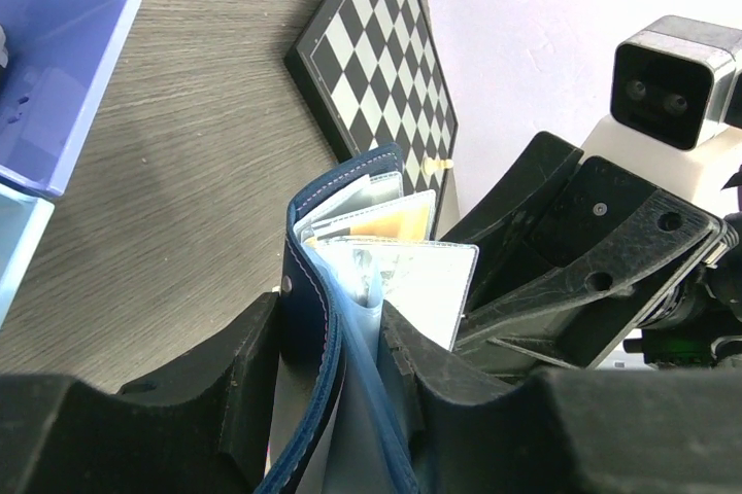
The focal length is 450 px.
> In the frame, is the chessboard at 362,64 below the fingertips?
No
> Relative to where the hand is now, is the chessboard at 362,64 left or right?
Right
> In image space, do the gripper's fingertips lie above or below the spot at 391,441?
Above
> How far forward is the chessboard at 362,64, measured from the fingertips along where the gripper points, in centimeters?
31.1cm
